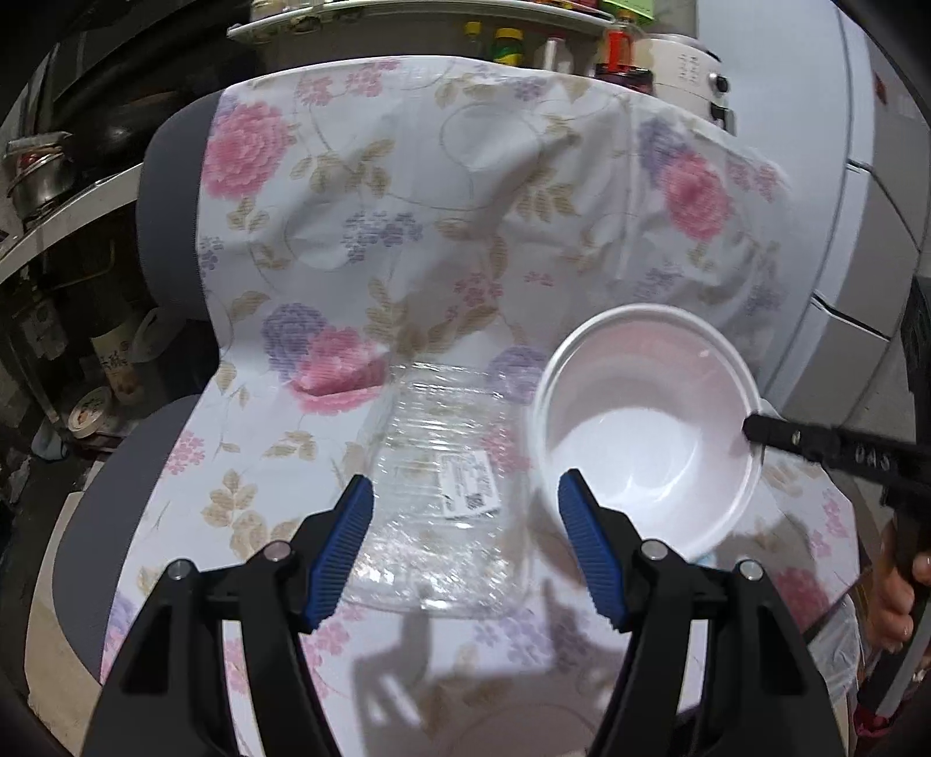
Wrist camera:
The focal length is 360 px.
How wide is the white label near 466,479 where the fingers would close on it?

4.1 cm

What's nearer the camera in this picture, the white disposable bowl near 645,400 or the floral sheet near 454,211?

the white disposable bowl

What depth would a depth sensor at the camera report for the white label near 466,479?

26.9 cm

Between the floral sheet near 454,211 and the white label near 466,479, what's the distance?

22.7 cm

